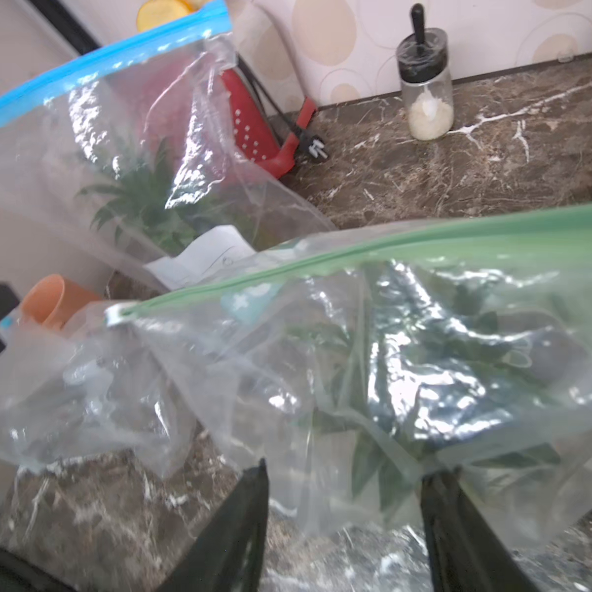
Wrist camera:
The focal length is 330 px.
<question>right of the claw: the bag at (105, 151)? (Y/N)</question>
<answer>N.</answer>
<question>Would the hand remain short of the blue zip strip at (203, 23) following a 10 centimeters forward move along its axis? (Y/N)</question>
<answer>Y.</answer>
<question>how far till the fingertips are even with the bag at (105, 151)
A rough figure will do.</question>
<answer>0.19 meters.</answer>
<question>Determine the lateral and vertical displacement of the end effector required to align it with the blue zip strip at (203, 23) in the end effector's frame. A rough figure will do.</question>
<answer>Left by 0.09 meters; up by 0.14 meters.</answer>
